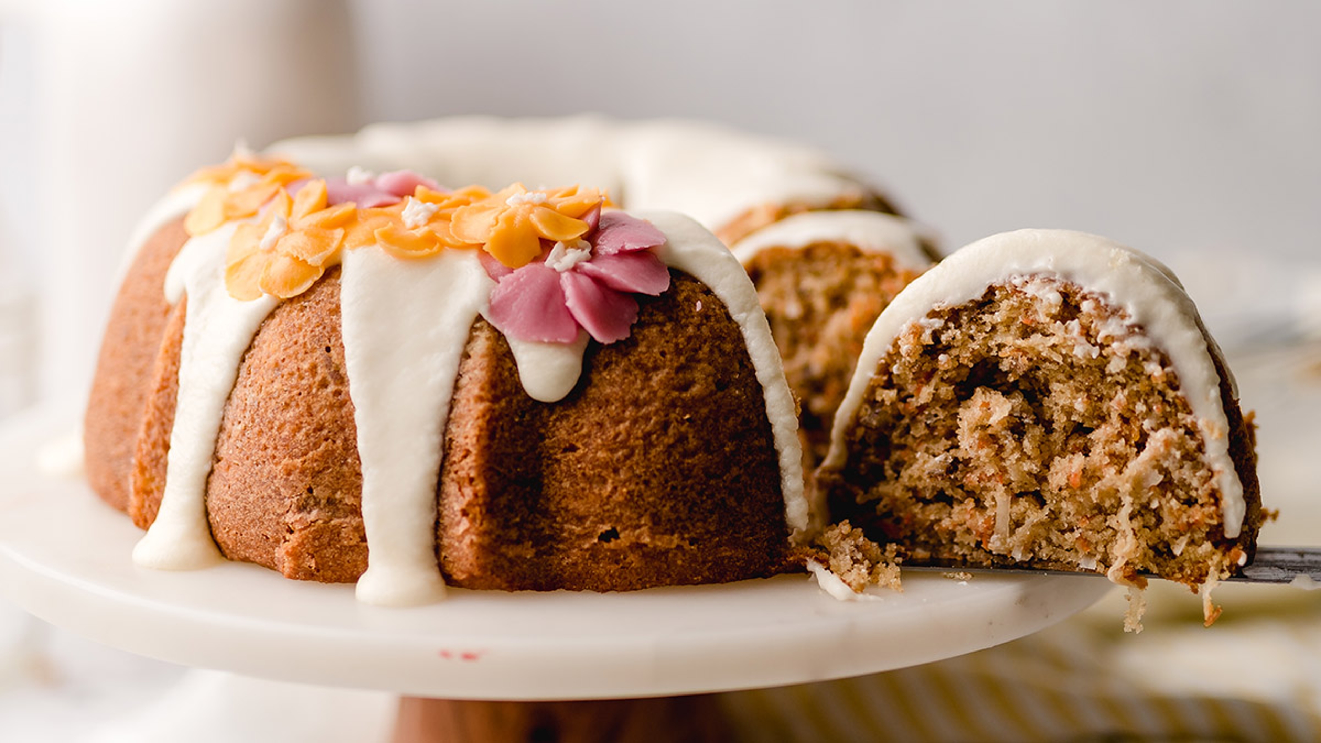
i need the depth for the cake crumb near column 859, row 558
435 mm
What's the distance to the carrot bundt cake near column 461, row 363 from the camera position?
424 mm
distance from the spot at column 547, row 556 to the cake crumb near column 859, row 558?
73 mm
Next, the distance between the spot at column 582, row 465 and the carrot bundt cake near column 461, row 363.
37 mm
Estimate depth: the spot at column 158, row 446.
464 mm
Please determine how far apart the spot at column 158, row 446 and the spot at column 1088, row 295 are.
232 mm
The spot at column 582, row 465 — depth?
426 mm
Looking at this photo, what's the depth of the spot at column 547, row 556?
428 mm
